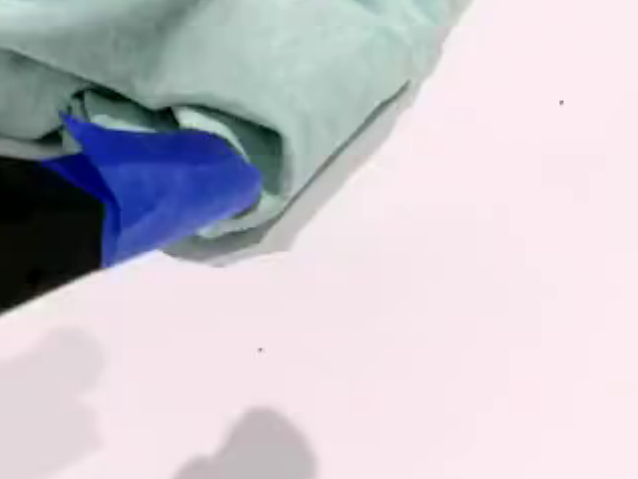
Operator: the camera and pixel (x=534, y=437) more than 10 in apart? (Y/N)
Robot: N
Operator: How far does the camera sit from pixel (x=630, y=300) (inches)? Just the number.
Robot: 6.5
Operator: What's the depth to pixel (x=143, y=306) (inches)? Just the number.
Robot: 7.1
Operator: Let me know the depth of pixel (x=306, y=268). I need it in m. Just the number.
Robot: 0.184
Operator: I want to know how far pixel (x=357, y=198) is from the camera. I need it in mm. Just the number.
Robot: 200
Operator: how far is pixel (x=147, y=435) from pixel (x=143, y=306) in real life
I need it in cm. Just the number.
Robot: 3.4
